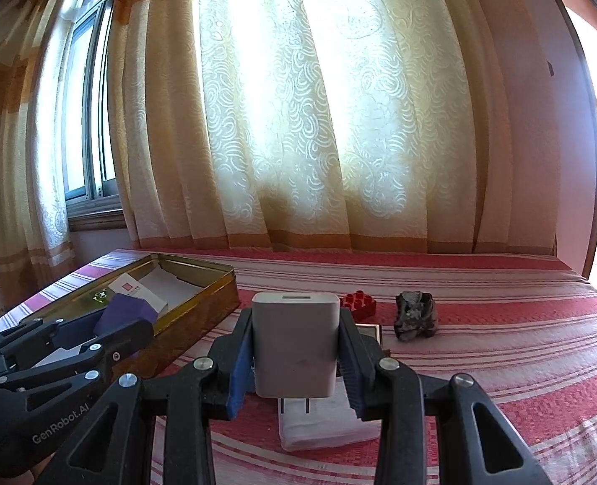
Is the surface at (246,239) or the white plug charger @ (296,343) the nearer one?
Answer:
The white plug charger @ (296,343)
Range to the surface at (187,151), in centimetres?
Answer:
About 47.2 centimetres
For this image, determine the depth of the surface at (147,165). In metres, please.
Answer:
About 0.503 metres
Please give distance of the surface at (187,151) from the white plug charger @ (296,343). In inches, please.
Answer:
About 19.4 inches
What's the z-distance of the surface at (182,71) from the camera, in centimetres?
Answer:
About 40.7 centimetres
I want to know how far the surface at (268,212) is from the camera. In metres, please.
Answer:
About 0.531 metres
